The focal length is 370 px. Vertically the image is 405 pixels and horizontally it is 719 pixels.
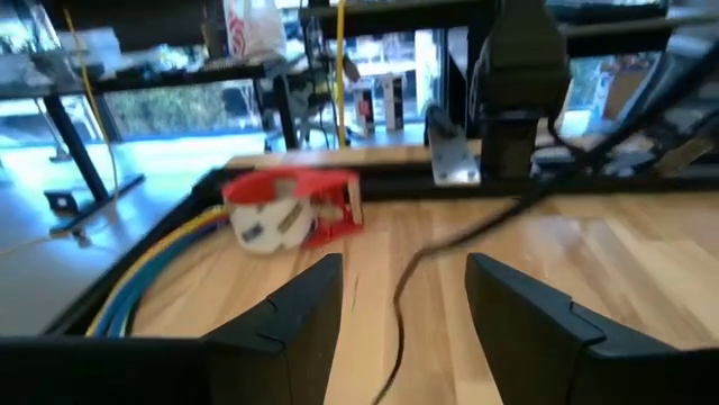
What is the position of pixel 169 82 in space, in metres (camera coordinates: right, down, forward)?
(-0.857, -0.545, 1.593)

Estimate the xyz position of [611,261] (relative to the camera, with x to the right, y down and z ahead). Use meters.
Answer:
(0.206, 0.046, 0.297)

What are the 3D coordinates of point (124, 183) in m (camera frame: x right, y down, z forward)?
(-1.740, -0.161, 2.623)

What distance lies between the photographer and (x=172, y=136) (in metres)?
3.337

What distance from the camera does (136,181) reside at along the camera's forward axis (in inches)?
105.09

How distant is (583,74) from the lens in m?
2.754

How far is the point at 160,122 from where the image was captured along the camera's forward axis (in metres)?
3.159

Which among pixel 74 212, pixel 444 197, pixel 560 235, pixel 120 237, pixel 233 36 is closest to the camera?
pixel 560 235

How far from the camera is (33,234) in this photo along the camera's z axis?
6.881 ft

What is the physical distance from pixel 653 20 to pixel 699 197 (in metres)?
0.468

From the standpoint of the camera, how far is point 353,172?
1.531 ft

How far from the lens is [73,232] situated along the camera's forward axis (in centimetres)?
208.3

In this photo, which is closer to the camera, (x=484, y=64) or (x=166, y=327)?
(x=166, y=327)

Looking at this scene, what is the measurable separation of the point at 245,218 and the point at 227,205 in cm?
2.7

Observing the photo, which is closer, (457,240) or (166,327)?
(166,327)

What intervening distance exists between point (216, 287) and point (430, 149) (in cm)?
30.9

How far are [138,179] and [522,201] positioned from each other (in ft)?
9.704

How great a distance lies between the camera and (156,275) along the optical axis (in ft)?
1.088

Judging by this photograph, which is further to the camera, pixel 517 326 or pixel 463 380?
pixel 463 380

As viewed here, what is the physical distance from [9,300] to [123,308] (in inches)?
76.26

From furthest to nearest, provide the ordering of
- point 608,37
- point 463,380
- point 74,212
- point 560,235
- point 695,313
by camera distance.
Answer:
1. point 74,212
2. point 608,37
3. point 560,235
4. point 695,313
5. point 463,380

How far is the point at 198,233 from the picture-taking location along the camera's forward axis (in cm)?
37.9

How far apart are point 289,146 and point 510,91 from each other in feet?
5.895
